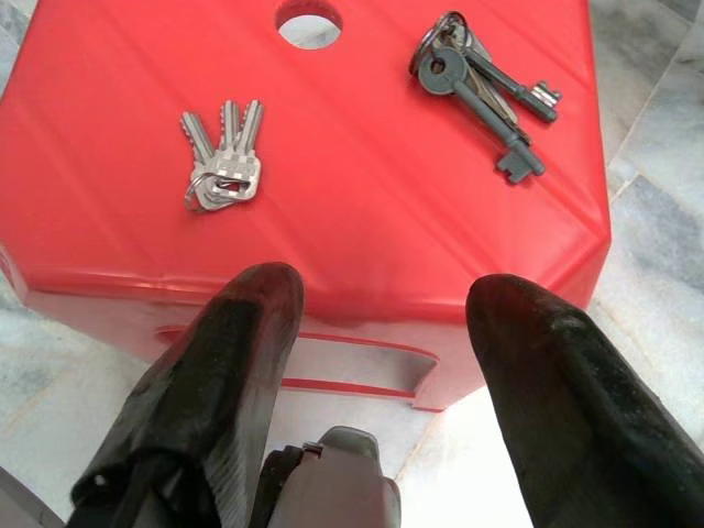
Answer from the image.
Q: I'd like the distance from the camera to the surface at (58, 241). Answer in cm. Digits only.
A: 17.8
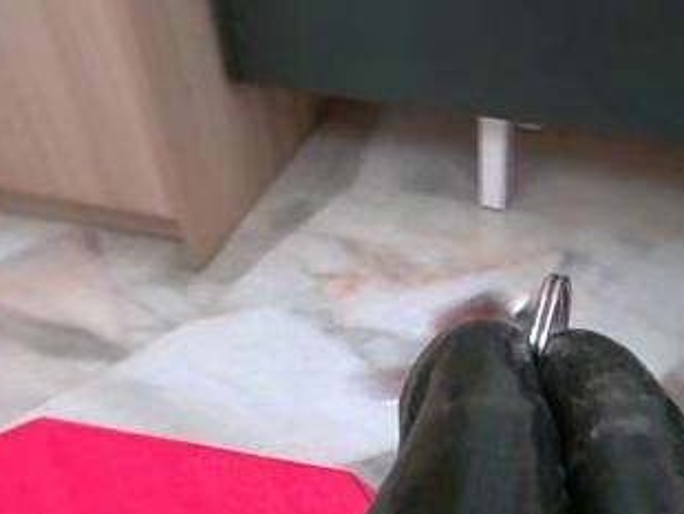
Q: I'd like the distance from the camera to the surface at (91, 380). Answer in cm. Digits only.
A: 114.3
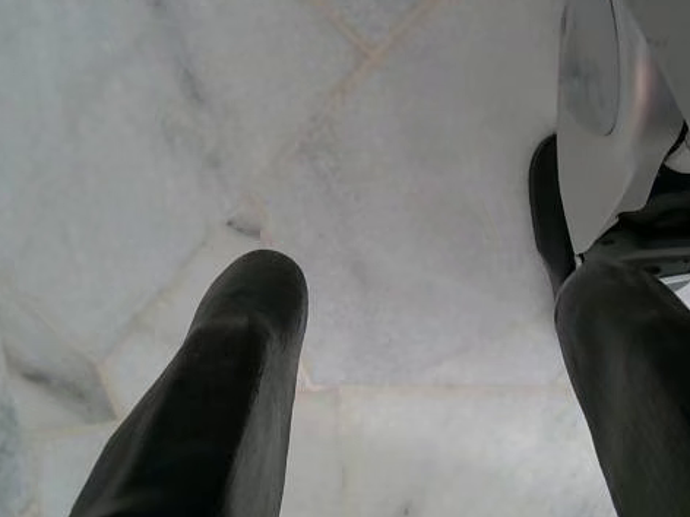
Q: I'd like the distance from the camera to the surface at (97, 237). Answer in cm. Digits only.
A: 58.9
